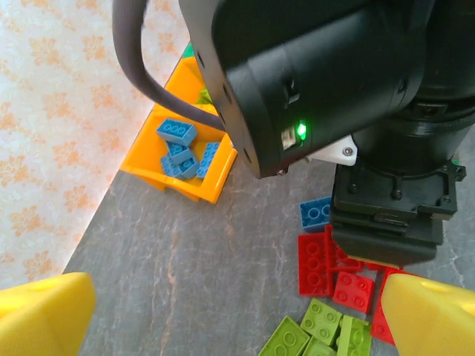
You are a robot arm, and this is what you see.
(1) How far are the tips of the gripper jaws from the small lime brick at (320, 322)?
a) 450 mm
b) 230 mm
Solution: b) 230 mm
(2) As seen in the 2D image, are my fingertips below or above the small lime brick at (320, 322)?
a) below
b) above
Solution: b) above
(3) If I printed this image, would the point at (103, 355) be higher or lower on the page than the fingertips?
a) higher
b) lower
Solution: b) lower
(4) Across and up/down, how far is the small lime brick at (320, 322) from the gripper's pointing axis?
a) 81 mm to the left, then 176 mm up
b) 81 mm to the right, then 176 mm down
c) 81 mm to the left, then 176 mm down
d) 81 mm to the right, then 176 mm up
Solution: b) 81 mm to the right, then 176 mm down
